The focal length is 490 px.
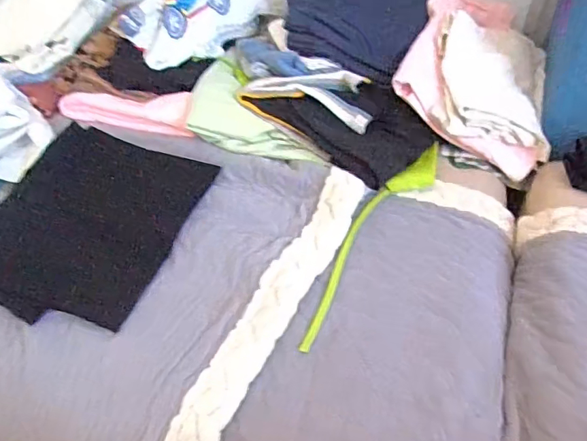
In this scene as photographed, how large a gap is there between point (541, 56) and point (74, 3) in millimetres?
765

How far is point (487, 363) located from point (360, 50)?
44.8cm

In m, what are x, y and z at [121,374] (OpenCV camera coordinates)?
(-0.159, 0.143, 0.442)

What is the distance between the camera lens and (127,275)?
0.509 m

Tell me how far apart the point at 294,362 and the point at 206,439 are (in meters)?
0.101

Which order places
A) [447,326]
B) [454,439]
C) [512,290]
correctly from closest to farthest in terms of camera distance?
1. [454,439]
2. [447,326]
3. [512,290]

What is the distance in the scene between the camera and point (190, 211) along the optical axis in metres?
0.573

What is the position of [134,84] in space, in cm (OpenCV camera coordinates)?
(-23.3, -20.0, 70.3)

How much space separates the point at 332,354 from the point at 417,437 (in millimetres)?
98

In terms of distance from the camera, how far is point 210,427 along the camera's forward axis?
415 millimetres

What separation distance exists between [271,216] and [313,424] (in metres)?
0.237

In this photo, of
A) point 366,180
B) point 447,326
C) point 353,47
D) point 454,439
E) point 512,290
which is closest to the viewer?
point 454,439

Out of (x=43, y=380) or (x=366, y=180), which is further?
(x=366, y=180)

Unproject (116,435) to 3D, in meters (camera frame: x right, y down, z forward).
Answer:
(-0.160, 0.194, 0.430)

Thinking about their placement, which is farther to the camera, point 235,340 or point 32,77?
point 32,77

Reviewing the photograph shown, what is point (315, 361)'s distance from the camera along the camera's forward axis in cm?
45.0

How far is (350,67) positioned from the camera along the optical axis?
0.688 meters

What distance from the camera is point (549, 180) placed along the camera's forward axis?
24.85 inches

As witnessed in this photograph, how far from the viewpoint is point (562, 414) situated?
0.414 m

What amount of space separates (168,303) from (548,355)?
360mm

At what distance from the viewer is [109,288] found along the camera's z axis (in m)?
0.497

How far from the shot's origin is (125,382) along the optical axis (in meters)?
0.438
